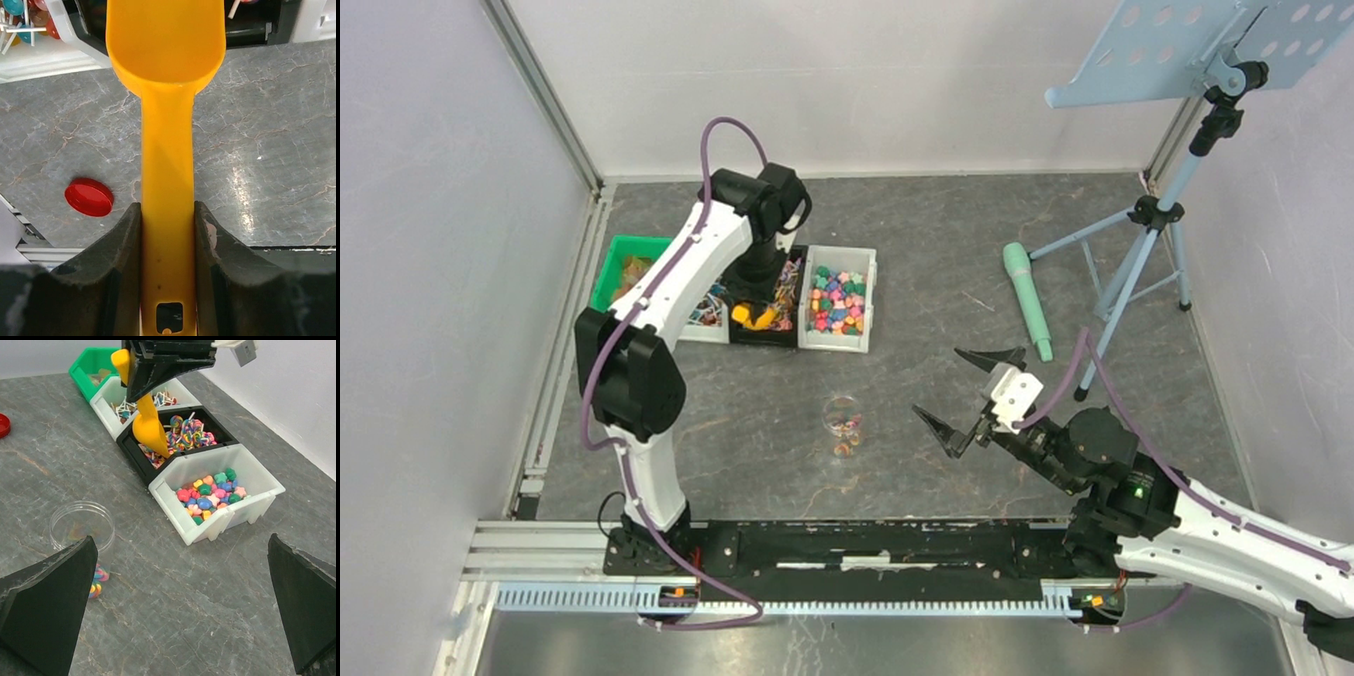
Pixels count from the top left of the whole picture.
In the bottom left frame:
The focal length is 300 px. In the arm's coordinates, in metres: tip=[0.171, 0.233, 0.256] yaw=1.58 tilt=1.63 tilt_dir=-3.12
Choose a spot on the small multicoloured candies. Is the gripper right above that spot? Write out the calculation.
Small multicoloured candies: pixel (208, 495)
Where the gripper would land: (127, 674)
Gap right in the image ≈ 0.099 m
Gap up in the image ≈ 0.275 m
Image right, in the arm's axes = (cos(yaw), sin(yaw)) = (cos(1.58), sin(1.58)) = (-0.009, 1.000)
Image up, in the arm's axes = (-sin(yaw), cos(yaw)) = (-1.000, -0.009)
Move = gap right × image right + gap up × image up = 0.099 × (-0.009, 1.000) + 0.275 × (-1.000, -0.009) = (-0.276, 0.097) m
Goal = tip + move = (0.171, 0.233) + (-0.276, 0.097) = (-0.105, 0.330) m
Length of the move = √((-0.276)² + 0.097²) = 0.293 m
Lined up (within 0.02 m)? 0.293 ≥ 0.02, so no
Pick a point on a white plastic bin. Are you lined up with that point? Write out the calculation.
White plastic bin: pixel (253, 505)
Where the gripper would land: (127, 674)
Gap right in the image ≈ 0.157 m
Gap up in the image ≈ 0.231 m
Image right, in the arm's axes = (cos(yaw), sin(yaw)) = (cos(1.58), sin(1.58)) = (-0.009, 1.000)
Image up, in the arm's axes = (-sin(yaw), cos(yaw)) = (-1.000, -0.009)
Move = gap right × image right + gap up × image up = 0.157 × (-0.009, 1.000) + 0.231 × (-1.000, -0.009) = (-0.232, 0.155) m
Goal = tip + move = (0.171, 0.233) + (-0.232, 0.155) = (-0.061, 0.388) m
Length of the move = √((-0.232)² + 0.155²) = 0.279 m
Lined up (within 0.02 m)? 0.279 ≥ 0.02, so no
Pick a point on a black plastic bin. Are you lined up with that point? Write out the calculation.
Black plastic bin: pixel (136, 460)
Where the gripper would land: (127, 674)
Gap right in the image ≈ -0.030 m (as if seen from straight overhead; perspective puts the point's pixel right of the landing spot)
Gap up in the image ≈ 0.313 m
Image right, in the arm's axes = (cos(yaw), sin(yaw)) = (cos(1.58), sin(1.58)) = (-0.009, 1.000)
Image up, in the arm's axes = (-sin(yaw), cos(yaw)) = (-1.000, -0.009)
Move = gap right × image right + gap up × image up = -0.030 × (-0.009, 1.000) + 0.313 × (-1.000, -0.009) = (-0.313, -0.033) m
Goal = tip + move = (0.171, 0.233) + (-0.313, -0.033) = (-0.142, 0.200) m
Length of the move = √((-0.313)² + (-0.033)²) = 0.315 m
Lined up (within 0.02 m)? 0.315 ≥ 0.02, so no
